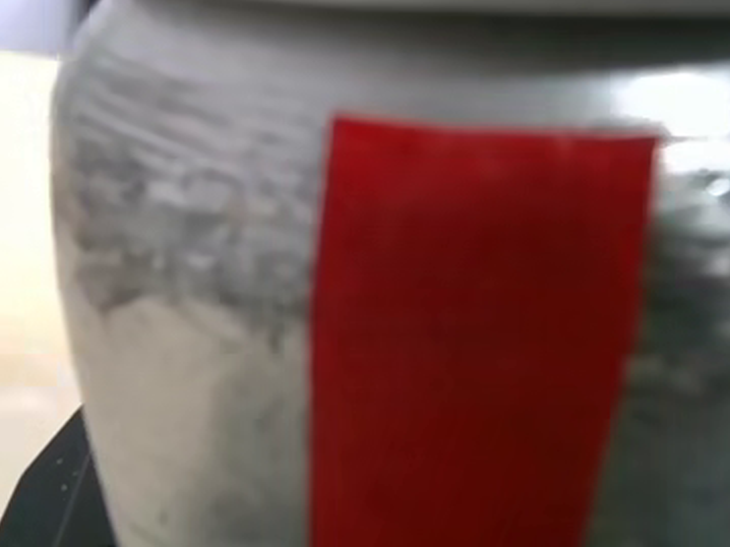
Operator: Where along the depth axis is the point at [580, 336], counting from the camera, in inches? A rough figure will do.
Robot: 2 in.
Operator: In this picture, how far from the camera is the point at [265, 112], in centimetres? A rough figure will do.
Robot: 5 cm.
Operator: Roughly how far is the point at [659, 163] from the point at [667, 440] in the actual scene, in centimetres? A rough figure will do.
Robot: 2 cm.
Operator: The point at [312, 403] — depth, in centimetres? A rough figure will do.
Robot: 5 cm.
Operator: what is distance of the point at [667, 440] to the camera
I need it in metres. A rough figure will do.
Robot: 0.05 m.
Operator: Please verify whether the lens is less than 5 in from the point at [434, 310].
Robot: Yes.
